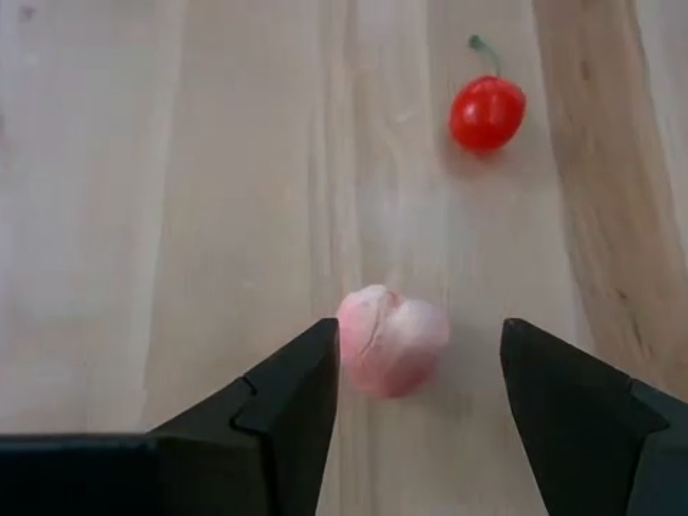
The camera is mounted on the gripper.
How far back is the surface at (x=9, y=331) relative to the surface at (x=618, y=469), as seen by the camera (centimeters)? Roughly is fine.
About 9 centimeters.
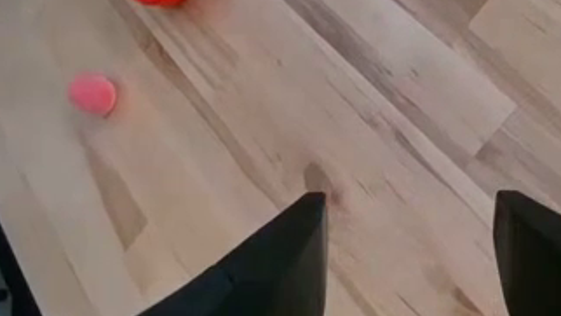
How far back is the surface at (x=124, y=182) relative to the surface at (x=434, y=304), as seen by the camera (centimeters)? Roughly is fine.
About 16 centimeters.
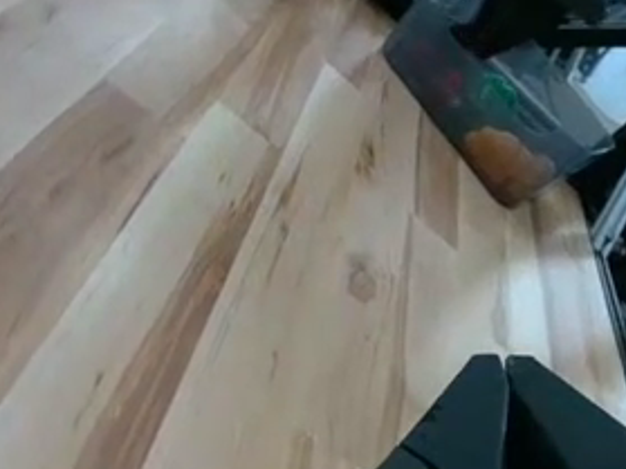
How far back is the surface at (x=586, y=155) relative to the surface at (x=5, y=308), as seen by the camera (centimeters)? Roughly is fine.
About 33 centimeters.
